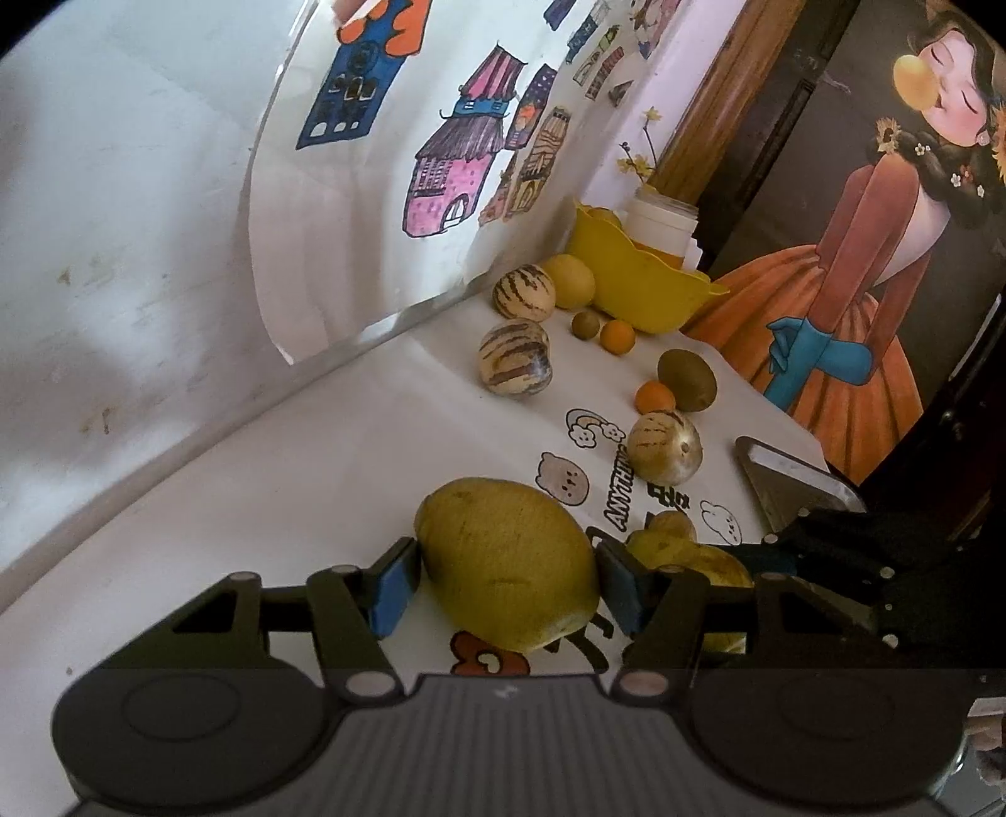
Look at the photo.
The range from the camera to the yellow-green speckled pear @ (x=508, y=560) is thirteen centimetres.
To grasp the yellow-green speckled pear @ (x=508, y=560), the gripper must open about five centimetres.
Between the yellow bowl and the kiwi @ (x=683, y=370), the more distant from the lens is the yellow bowl.
